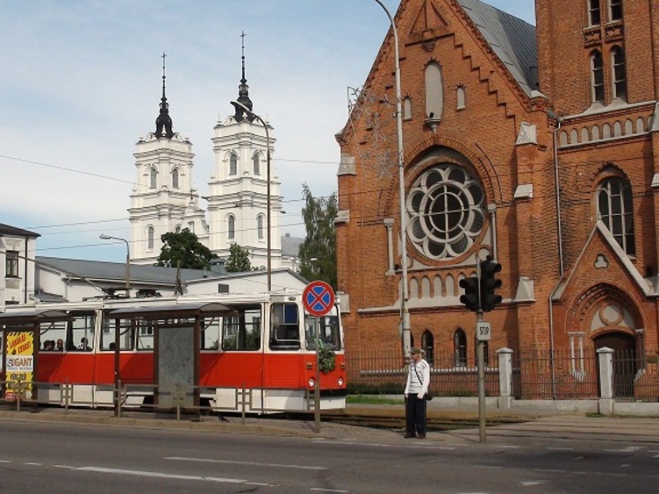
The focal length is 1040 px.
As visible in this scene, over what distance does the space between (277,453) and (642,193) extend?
20850mm

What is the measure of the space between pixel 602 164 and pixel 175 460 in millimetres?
23182

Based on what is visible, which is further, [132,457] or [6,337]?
[6,337]

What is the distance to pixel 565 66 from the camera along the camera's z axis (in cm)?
3636

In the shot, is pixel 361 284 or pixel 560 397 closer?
pixel 560 397

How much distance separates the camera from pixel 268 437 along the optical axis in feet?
67.5

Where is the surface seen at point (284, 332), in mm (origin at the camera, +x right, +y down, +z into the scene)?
(-1109, 2112, 25706)

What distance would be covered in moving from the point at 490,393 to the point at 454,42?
1285 cm

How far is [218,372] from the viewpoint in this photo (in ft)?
86.8

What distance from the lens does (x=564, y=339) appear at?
34207mm

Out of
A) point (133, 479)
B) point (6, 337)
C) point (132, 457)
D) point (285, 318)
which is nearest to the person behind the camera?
point (133, 479)

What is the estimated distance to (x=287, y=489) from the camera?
12141 millimetres

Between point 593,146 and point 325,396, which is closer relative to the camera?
point 325,396

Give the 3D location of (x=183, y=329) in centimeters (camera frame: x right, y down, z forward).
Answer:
(-367, 208, 2612)

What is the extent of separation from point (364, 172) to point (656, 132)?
448 inches

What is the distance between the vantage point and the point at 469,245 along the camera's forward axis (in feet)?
123

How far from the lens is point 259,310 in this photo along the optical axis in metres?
25.8

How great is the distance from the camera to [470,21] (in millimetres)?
37463

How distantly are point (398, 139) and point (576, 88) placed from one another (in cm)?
889

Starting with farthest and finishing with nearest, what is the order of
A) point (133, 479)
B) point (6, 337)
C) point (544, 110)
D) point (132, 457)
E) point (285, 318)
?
1. point (544, 110)
2. point (6, 337)
3. point (285, 318)
4. point (132, 457)
5. point (133, 479)

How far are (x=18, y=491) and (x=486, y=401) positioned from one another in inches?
865

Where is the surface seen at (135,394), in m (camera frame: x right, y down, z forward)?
(-5.06, 3.85, 27.10)

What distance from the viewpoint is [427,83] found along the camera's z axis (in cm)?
3827
